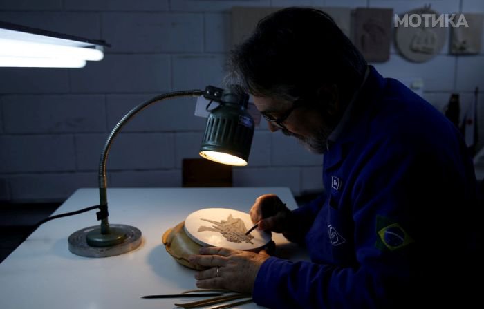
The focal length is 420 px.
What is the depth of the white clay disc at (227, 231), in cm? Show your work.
Opposite edges: (183, 224), (271, 234)
Real size: about 25.7 cm
Size in pixels = sqrt((271 - 183)^2 + (234 - 224)^2) = 89 px
Depth = focal length * real size / size in pixels = 420 * 25.7 / 89 = 121.3 cm
